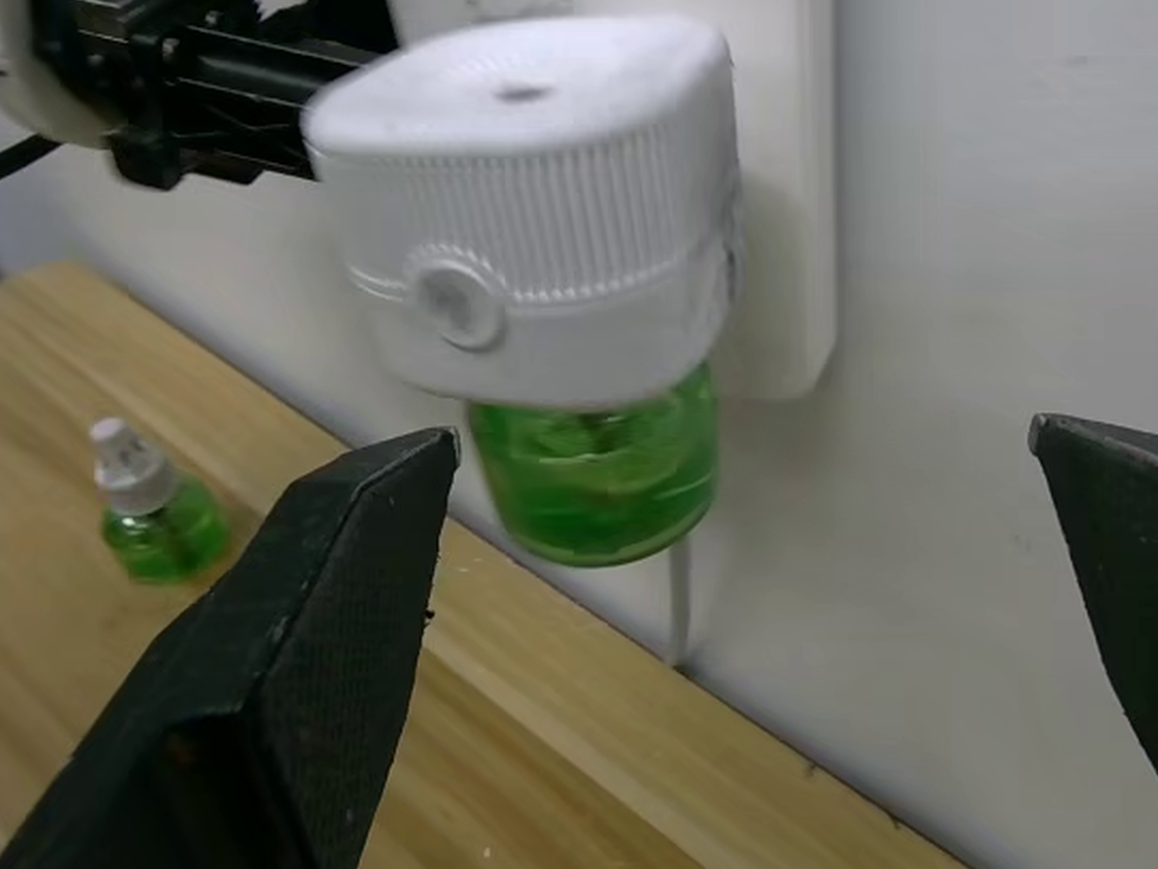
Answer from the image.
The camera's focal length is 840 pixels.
Do you know how wide the small white cap @ (135, 476) is? Use centimetres.
It measures about 2.6 centimetres.
Out of the green bottle @ (165, 529) and the small white cap @ (135, 476), which has the greater longest dimension?
The bigger one is the green bottle.
How much is the width of the green bottle @ (165, 529)? Use centimetres.
3.9 centimetres
